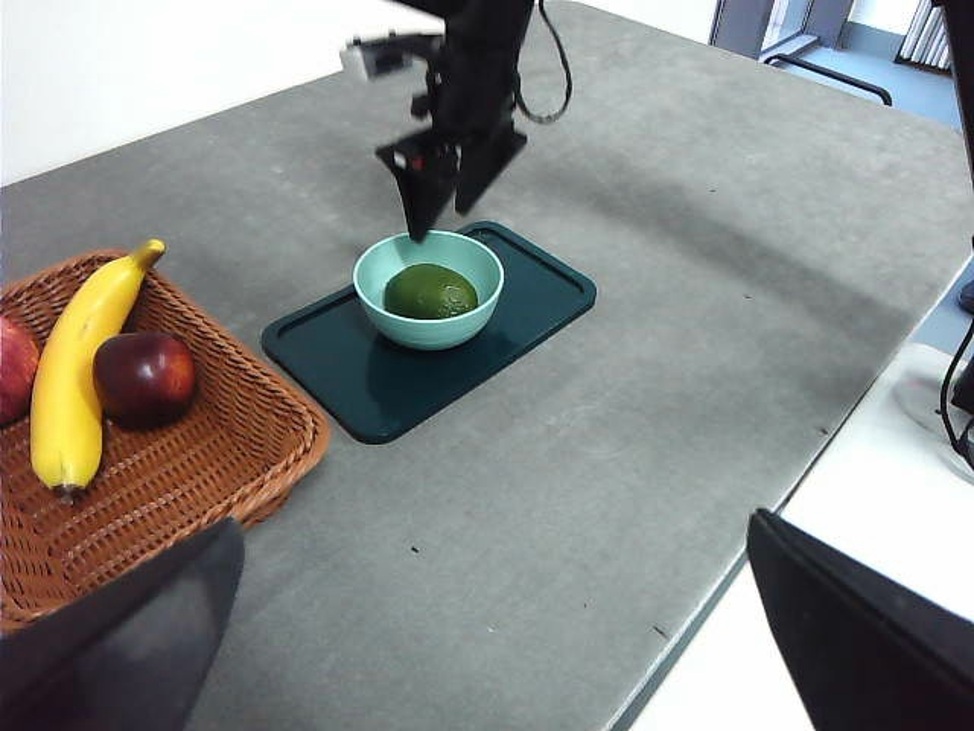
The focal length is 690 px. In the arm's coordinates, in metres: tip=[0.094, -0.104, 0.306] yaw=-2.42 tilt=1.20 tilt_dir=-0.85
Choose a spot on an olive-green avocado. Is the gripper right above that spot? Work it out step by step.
Olive-green avocado: at (428, 291)
Spot straight below the gripper: below the picture
Offset right in the picture ≈ -0.057 m
Offset up in the picture ≈ 0.387 m
Picture right, in the arm's axes = (cos(yaw), sin(yaw)) = (cos(-2.42), sin(-2.42)) = (-0.751, -0.661)
Picture up, in the arm's axes = (-sin(yaw), cos(yaw)) = (0.661, -0.751)
Move = offset right × picture right + offset up × picture up = -0.057 × (-0.751, -0.661) + 0.387 × (0.661, -0.751) = (0.299, -0.253) m
Goal = tip + move = (0.094, -0.104) + (0.299, -0.253) = (0.393, -0.357) m
Distance to move = √(0.299² + (-0.253)²) = 0.392 m
Lined up (within 0.02 m)? 0.392 ≥ 0.02, so no
